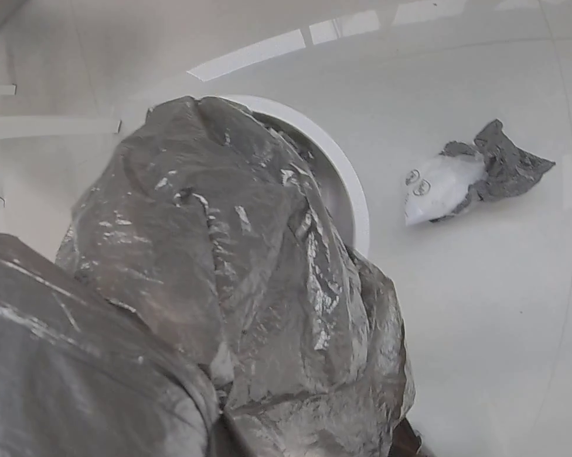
whether pixel <456, 394> is farther from the viewer than pixel <376, 109> Answer: yes
whether pixel <73, 161> is farther from the viewer than pixel <334, 158> Answer: yes
whether pixel <51, 79> is farther from the viewer than pixel <10, 224> Answer: no
